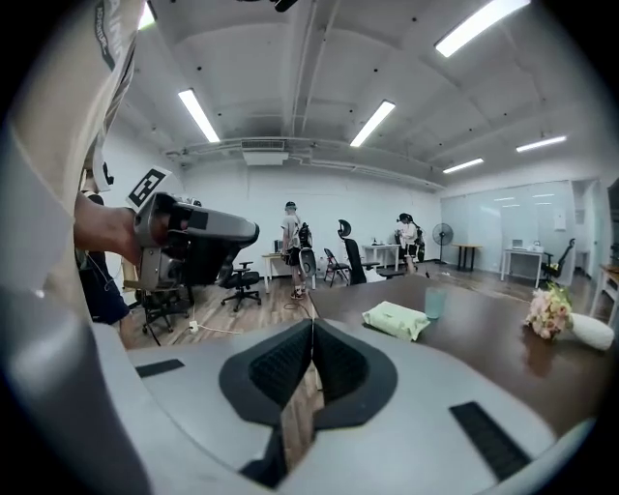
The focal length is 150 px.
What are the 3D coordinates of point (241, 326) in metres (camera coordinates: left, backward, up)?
(0.904, -1.590, -0.986)

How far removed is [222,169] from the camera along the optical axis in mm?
3171

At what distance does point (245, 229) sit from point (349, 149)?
4400 millimetres

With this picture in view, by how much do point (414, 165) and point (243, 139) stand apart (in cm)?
507.6

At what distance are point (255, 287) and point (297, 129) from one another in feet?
12.149

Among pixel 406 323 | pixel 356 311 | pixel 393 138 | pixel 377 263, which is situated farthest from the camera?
pixel 393 138

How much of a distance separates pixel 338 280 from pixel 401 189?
372.5 centimetres

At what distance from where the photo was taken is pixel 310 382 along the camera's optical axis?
3.171 ft

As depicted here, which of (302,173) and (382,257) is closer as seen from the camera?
(302,173)

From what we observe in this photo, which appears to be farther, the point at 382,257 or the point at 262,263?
the point at 382,257

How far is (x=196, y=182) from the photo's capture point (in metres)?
3.055

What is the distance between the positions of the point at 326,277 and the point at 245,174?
3321mm

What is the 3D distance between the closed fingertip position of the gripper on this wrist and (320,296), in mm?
639

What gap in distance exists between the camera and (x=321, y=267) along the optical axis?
3.684 meters

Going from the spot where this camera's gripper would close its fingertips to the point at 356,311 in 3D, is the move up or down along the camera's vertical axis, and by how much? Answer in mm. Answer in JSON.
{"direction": "down", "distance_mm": 202}

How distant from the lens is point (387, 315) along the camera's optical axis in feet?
1.317

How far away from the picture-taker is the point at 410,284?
770 mm

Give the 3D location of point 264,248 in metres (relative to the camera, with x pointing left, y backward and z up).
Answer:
(1.217, -3.521, -0.029)

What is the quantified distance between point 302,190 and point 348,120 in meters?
2.041

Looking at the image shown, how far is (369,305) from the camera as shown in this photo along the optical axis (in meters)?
0.584

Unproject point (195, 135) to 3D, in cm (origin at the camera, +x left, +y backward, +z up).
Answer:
(262.6, -223.1, 250.6)

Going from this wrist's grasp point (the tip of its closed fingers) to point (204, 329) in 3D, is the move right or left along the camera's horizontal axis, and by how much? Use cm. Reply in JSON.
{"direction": "left", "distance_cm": 134.9}

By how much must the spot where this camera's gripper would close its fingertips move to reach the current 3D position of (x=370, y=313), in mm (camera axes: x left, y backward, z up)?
(-196, -330, -164)

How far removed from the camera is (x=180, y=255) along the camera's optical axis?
0.140 metres

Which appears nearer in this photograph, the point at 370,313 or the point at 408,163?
the point at 370,313

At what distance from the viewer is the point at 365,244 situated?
4.021 m

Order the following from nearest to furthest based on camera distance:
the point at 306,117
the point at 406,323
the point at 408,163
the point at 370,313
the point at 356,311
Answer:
1. the point at 406,323
2. the point at 370,313
3. the point at 356,311
4. the point at 306,117
5. the point at 408,163
